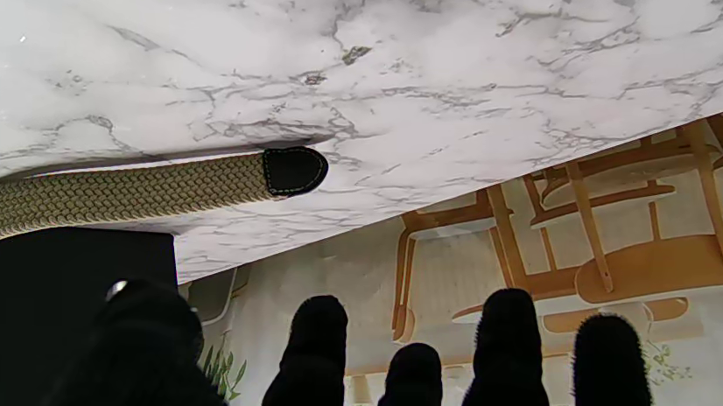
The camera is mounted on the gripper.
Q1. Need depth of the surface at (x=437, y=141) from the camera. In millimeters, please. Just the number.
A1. 321

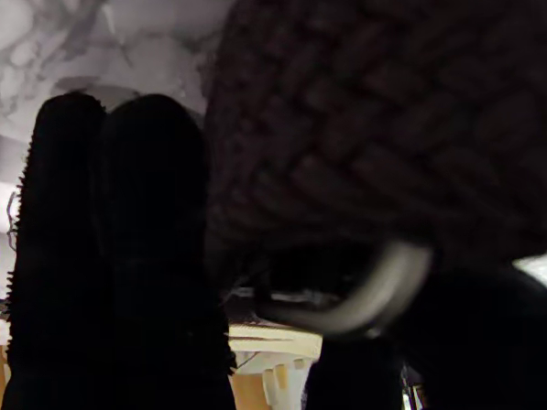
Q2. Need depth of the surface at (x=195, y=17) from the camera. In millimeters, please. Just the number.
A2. 87

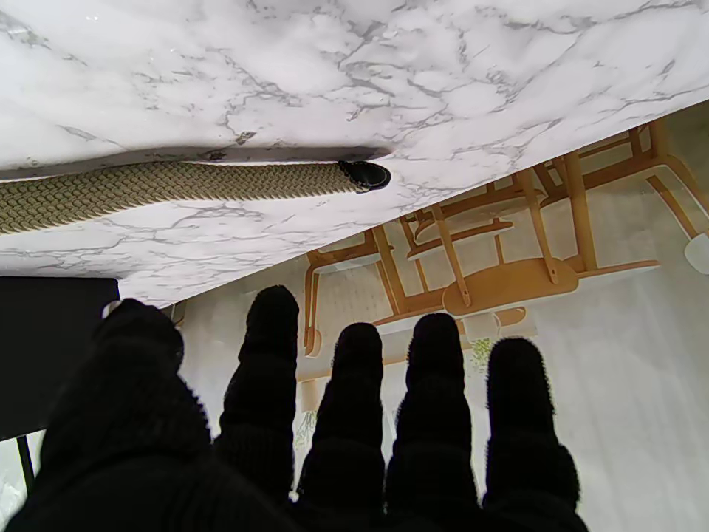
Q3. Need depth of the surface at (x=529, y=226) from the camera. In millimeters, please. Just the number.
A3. 582

